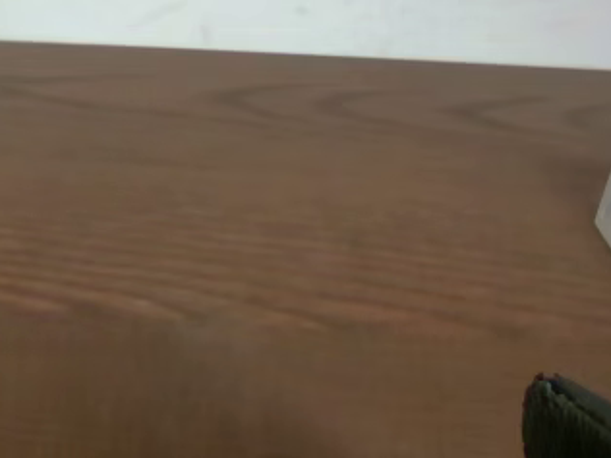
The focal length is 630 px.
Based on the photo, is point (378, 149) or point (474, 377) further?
point (378, 149)

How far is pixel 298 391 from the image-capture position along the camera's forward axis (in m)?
0.301

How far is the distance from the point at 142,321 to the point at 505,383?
0.594ft

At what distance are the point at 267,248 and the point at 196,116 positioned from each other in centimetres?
16.6

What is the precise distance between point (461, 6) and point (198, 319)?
1.318 feet

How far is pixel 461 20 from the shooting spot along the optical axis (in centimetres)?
58.4

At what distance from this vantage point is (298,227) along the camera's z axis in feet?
1.301

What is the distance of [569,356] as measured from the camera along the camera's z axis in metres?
0.339

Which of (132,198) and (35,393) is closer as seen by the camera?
(35,393)

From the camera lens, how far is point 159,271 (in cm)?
35.1

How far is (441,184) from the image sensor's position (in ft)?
1.477

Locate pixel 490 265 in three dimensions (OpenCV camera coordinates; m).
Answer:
(0.107, 0.021, 0.388)

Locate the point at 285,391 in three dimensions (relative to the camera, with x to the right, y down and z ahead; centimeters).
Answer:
(-1.1, 7.5, 30.0)

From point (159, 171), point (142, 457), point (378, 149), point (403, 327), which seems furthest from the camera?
point (378, 149)

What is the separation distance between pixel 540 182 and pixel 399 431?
9.68 inches

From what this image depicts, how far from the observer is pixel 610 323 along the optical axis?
1.180ft

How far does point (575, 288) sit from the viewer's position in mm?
379

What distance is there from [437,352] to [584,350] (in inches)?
2.98

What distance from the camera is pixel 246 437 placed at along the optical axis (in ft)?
0.912

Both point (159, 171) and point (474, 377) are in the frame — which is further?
point (159, 171)

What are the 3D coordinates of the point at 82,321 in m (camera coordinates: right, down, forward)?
(-0.116, 0.048, 0.317)

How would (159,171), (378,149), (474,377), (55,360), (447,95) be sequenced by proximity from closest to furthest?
(55,360)
(474,377)
(159,171)
(378,149)
(447,95)

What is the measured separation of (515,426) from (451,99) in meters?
0.326
